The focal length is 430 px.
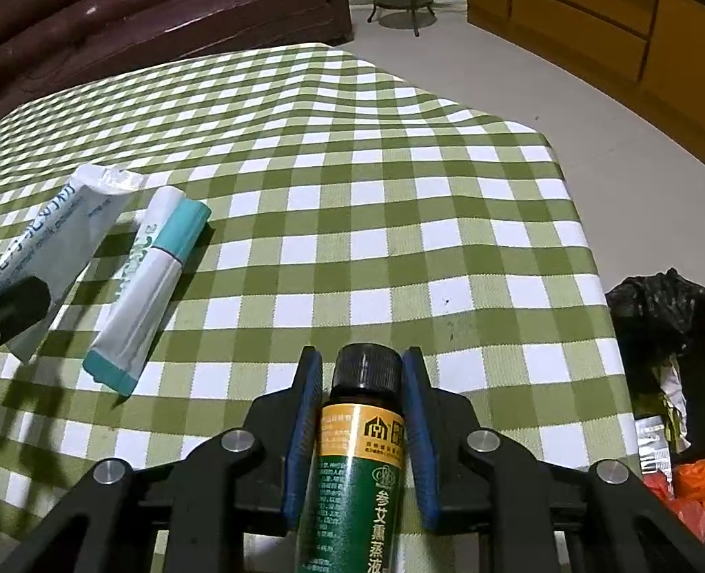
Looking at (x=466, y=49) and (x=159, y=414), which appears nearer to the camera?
(x=159, y=414)

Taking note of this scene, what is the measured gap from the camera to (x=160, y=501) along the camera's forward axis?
0.065 m

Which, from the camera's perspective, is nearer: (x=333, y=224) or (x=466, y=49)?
(x=333, y=224)

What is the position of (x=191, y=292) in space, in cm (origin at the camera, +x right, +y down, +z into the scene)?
(-6.5, 0.3, 16.4)

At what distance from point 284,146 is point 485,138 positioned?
0.348 ft

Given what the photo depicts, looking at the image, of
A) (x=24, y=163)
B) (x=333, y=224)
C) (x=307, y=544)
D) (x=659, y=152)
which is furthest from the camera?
(x=659, y=152)

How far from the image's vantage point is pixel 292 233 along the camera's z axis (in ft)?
0.568

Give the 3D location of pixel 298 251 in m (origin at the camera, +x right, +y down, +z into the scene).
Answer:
(-0.022, -0.014, 0.168)

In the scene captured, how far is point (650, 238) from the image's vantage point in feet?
2.756

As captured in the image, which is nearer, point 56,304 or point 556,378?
point 556,378

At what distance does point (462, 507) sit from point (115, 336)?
0.416ft

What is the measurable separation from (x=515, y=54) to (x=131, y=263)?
5.738ft

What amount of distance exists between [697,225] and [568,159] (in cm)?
41.6

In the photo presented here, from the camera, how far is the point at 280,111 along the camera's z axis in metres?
0.258

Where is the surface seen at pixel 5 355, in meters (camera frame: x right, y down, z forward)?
(-0.171, 0.038, 0.156)

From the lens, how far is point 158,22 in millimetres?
1323

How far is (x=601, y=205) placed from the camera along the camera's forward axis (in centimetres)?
92.2

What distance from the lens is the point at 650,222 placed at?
86.8cm

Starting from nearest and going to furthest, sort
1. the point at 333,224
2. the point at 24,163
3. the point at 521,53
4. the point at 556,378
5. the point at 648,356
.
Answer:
the point at 556,378, the point at 333,224, the point at 648,356, the point at 24,163, the point at 521,53

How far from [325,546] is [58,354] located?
5.65 inches

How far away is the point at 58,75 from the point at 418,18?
1.609 m

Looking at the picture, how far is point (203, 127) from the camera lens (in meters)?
0.272

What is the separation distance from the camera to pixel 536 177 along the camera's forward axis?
178 millimetres
